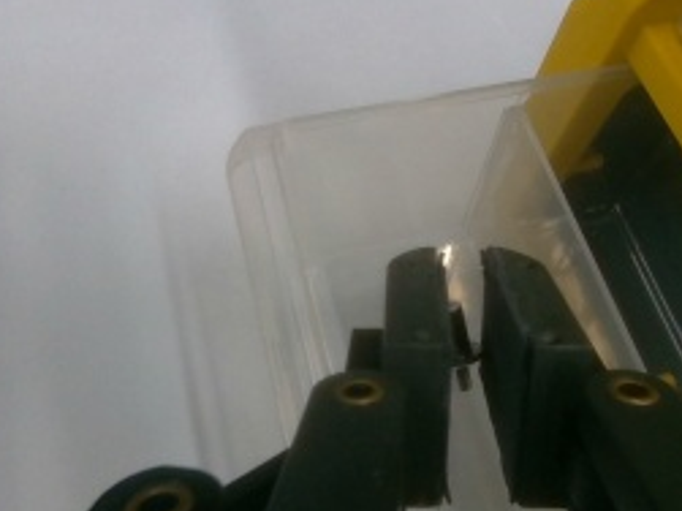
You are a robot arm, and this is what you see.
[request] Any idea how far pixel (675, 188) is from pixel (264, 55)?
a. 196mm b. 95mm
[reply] a
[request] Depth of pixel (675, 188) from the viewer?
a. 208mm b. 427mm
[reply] a
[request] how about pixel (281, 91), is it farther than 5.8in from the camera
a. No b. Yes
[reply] b
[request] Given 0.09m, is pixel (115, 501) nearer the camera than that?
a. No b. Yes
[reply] b
